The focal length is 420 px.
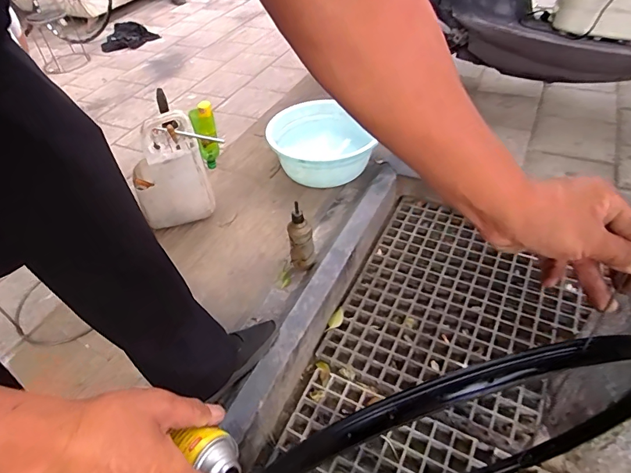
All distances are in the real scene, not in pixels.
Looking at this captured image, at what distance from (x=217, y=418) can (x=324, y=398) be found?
23.12 inches

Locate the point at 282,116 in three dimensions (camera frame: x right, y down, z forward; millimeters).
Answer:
(-115, -405, 1397)

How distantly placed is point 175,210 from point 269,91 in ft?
2.81

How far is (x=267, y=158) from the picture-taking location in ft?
4.97

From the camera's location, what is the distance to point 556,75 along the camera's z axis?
4.698 ft

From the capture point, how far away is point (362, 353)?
1022mm

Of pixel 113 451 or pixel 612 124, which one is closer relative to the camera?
pixel 113 451

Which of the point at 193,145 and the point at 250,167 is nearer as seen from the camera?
the point at 193,145

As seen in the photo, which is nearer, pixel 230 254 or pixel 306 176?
pixel 230 254

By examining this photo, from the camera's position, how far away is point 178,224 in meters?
1.32

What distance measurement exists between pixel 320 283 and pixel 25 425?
78.5 cm

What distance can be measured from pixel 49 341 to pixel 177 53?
1877 millimetres

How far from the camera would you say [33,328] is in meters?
1.02

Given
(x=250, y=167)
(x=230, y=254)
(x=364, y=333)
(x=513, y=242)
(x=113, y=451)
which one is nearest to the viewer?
(x=113, y=451)

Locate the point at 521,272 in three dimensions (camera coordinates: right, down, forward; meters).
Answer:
(0.536, 0.096, 1.143)

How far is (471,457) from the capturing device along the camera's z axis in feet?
2.79

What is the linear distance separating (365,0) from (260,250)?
93.2 cm

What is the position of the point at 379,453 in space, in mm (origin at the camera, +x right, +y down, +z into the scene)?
(128, 443, 863)

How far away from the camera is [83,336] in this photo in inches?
40.00

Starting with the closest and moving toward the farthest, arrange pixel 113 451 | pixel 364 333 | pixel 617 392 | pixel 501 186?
pixel 113 451 < pixel 501 186 < pixel 617 392 < pixel 364 333

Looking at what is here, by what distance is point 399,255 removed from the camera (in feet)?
4.03

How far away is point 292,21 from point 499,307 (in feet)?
3.17

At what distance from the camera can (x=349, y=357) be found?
101.4cm
